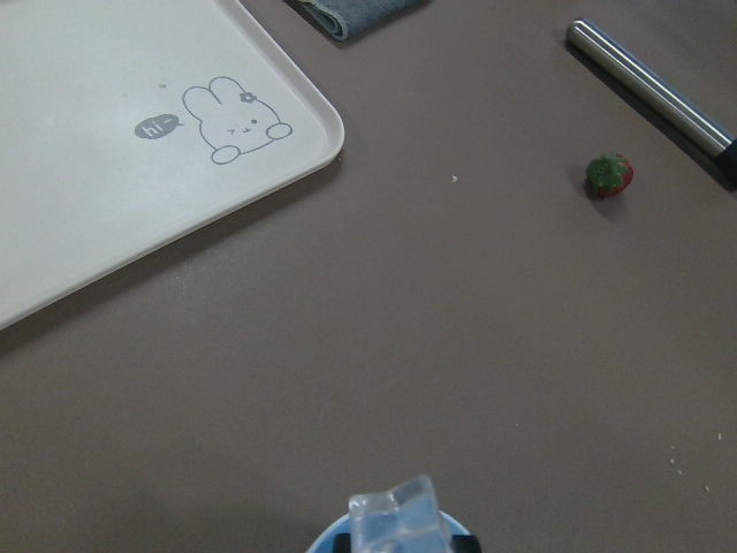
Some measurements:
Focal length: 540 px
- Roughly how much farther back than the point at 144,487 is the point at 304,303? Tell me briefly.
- Looks like 6.1 cm.
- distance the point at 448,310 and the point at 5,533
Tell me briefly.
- The distance is about 24.4 cm.
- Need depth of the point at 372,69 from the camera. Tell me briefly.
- Around 40.6 cm.
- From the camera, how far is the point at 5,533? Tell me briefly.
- That's 22.3 cm.
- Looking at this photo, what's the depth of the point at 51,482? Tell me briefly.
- 23.5 cm, roughly.
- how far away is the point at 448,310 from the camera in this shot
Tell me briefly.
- About 32.8 cm.
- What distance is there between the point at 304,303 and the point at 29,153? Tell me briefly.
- About 17.6 cm.
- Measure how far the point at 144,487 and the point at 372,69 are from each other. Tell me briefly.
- Roughly 31.9 cm.
